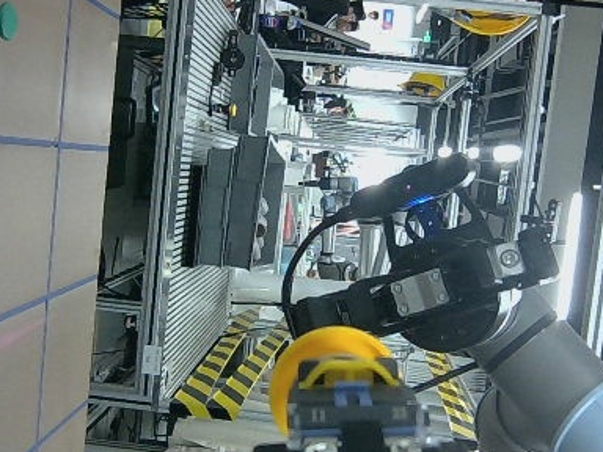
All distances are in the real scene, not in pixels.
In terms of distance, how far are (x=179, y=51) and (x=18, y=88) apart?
109.1cm

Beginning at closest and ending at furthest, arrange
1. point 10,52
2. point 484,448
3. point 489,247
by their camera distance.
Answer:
point 489,247 → point 484,448 → point 10,52

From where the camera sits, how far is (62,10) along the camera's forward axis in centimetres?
107.6

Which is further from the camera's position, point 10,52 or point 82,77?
point 82,77

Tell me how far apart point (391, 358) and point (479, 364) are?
407 millimetres

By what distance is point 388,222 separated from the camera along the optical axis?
42.3 centimetres

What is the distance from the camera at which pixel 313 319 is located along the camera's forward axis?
16.25 inches

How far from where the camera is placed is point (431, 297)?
41.4cm

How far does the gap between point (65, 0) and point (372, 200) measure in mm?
827

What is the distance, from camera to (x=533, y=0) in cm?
223.5

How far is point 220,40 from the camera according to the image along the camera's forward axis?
2.405m

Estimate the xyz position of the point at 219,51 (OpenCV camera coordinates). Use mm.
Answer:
(-269, -572, 2395)

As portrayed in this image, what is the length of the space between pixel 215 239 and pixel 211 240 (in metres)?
0.016

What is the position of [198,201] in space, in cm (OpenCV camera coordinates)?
(-32.6, -7.7, 233.2)

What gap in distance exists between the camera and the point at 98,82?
4.137 feet

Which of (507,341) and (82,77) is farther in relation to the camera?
(82,77)

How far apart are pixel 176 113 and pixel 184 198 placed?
0.271 metres

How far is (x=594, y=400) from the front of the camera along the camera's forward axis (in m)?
0.529

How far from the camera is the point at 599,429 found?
53.2 cm

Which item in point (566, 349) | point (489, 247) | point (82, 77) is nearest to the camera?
point (489, 247)

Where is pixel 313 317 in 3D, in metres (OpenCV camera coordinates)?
(0.007, 0.052, 0.412)

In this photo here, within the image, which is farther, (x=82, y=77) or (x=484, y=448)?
(x=82, y=77)

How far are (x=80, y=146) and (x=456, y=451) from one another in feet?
3.758
